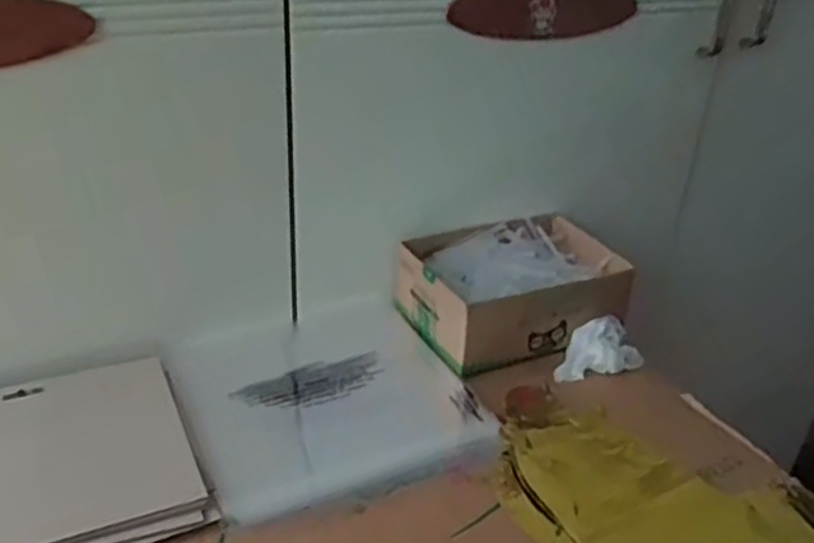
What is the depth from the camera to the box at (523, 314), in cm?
72.0
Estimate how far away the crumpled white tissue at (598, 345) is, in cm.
68.6
